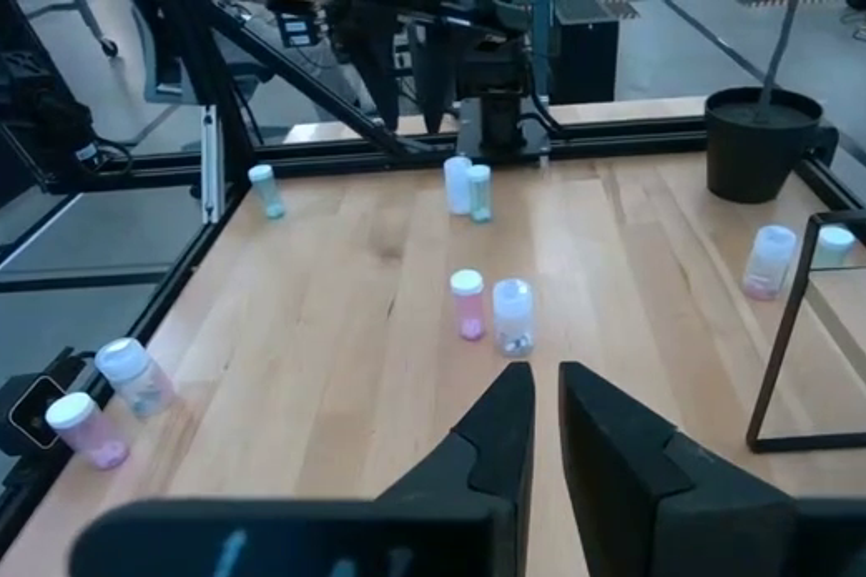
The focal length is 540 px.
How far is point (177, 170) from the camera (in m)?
0.756
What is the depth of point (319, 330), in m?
0.505
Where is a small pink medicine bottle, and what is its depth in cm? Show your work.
Location: (85, 429)
Opposite edges: (60, 399), (117, 464)
Span in pixels = √((117 − 60)² + (464 − 399)²) = 86 px
True span ≈ 6.5 cm
Distance from the camera = focal length × true span ÷ span in pixels = 540 × 6.5 ÷ 86 = 40.8 cm
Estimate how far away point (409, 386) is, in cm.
44.3
